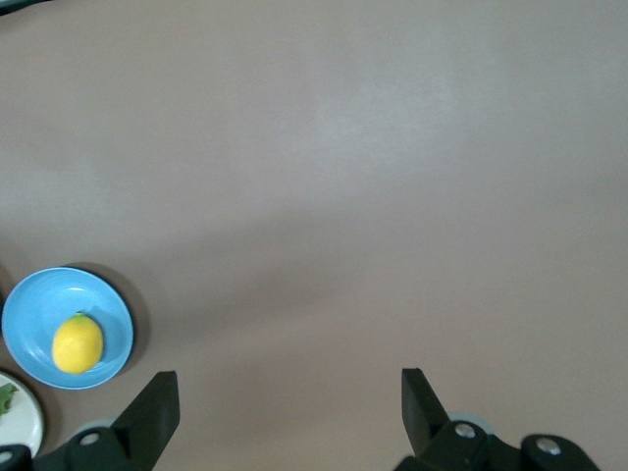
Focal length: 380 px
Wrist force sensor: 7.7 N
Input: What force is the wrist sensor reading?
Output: The wrist force sensor reads 7.7 N.
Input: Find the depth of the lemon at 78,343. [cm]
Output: 54.3 cm
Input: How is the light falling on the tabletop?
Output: Soft glare with blurry shadows
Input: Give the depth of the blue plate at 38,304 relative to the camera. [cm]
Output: 58.6 cm
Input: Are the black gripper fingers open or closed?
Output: Wide open
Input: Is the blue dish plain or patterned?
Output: Plain
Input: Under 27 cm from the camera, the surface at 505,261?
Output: no
